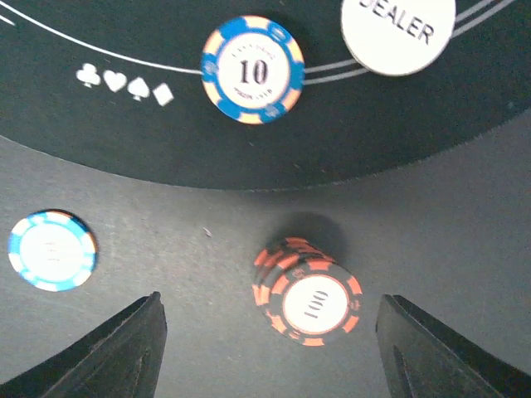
- If sunlight bounced off a mirror at the blue-white chip at (52, 250) and landed on the white chip at (395, 37), which way in the frame would the reflected light travel, left or right?
= right
- From the camera's view, which side of the blue-white chip at (52, 250) should you push, right or left, to slide it away from the white chip at (395, 37)?
= right
